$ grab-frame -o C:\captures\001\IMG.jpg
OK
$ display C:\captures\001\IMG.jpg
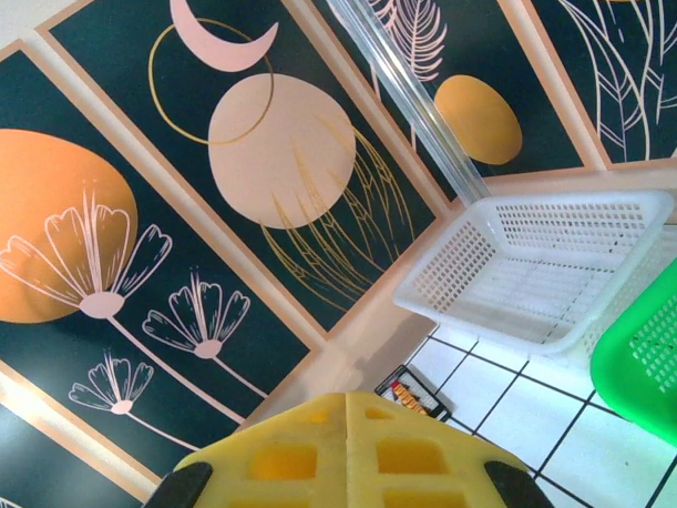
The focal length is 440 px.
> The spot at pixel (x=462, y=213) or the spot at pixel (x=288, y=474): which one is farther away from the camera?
the spot at pixel (x=462, y=213)
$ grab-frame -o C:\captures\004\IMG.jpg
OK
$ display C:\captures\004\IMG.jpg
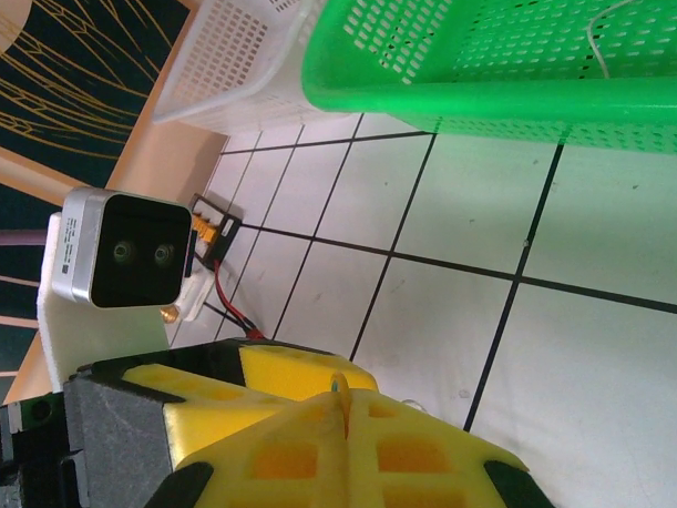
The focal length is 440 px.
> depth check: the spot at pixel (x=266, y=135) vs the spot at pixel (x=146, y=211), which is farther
the spot at pixel (x=266, y=135)
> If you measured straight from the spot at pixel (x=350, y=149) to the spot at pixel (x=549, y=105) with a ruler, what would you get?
267mm
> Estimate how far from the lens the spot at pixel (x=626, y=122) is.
136mm
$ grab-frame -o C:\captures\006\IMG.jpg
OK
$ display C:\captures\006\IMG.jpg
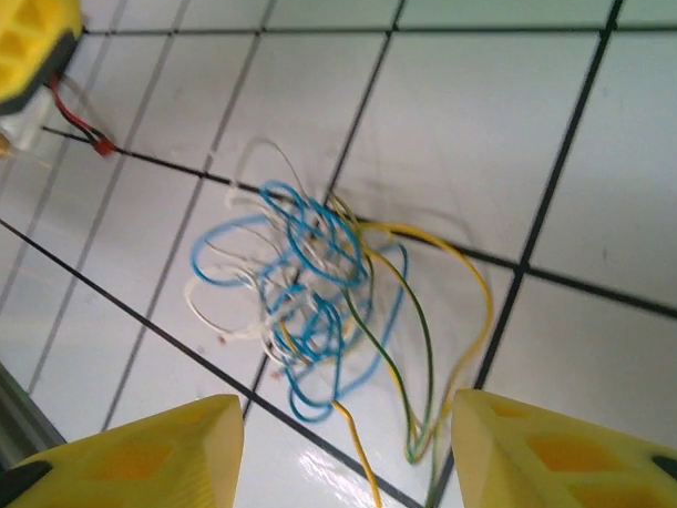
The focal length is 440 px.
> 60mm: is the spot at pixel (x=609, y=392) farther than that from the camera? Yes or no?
yes
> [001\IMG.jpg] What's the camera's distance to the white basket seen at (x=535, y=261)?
736mm
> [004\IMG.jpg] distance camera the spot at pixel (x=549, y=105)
151mm
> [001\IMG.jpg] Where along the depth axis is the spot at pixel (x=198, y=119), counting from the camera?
666mm
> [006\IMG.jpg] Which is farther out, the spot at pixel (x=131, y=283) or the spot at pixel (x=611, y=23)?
the spot at pixel (x=131, y=283)
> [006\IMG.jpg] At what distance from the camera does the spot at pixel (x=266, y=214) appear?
241mm
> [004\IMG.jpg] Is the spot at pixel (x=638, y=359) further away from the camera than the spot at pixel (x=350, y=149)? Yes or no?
no
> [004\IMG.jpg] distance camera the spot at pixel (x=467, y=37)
338mm
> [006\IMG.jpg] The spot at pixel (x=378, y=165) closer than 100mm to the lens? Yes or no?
no
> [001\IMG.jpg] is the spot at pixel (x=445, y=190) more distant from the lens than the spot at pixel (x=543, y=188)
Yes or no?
yes
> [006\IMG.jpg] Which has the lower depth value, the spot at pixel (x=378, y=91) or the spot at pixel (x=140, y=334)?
the spot at pixel (x=378, y=91)
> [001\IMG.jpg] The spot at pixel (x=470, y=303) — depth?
763mm
